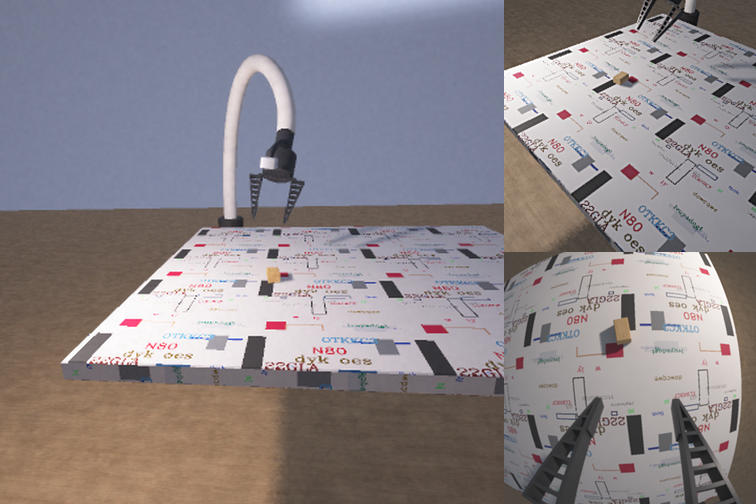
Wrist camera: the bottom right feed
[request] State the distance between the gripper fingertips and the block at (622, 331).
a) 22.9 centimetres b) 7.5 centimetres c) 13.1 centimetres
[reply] c
